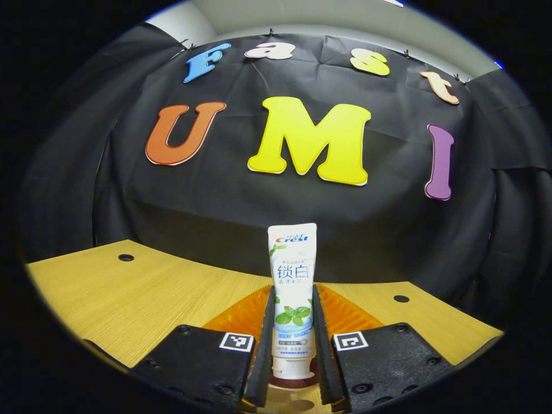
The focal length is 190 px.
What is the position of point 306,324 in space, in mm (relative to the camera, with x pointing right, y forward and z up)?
(18, 98, -89)

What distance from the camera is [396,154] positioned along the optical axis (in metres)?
0.487

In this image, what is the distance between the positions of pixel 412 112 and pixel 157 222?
41.16 inches

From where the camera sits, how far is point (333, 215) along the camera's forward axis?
19.77 inches

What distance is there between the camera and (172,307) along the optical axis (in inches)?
10.33

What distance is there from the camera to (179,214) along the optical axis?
51.5cm

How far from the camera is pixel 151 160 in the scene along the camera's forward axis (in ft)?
1.686

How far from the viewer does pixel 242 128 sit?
511mm

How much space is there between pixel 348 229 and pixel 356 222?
3.4cm

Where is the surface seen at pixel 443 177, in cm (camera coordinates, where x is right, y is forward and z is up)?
(57.4, 43.4, 12.3)

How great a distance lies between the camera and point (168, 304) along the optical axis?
0.269 metres

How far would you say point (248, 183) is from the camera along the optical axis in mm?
511

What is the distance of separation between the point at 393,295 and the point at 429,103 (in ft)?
2.992

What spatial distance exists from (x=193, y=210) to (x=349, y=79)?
0.756 metres

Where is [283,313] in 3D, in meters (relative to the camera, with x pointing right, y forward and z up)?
(0.003, 0.107, -0.083)

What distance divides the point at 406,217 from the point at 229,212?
21.30 inches

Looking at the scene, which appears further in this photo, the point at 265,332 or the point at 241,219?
the point at 241,219

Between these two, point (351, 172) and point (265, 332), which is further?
point (351, 172)

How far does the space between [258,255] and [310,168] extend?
1.049 feet

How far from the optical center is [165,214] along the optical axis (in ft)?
1.692
